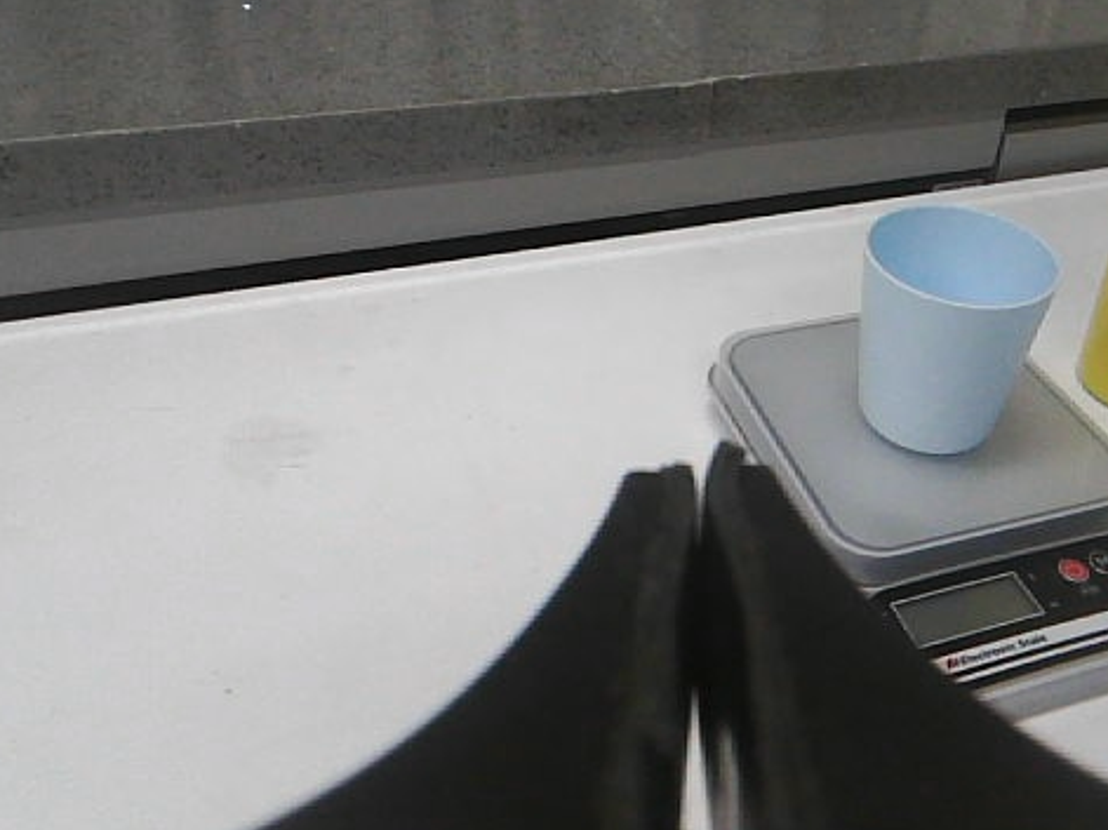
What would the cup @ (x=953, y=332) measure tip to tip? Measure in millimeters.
approximately 102 mm
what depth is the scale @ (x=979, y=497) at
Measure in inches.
approximately 18.0 in
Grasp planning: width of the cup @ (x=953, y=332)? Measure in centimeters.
approximately 6.8 cm
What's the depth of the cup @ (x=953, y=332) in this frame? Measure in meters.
approximately 0.429 m
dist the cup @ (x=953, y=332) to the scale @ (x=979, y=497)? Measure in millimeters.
approximately 74 mm
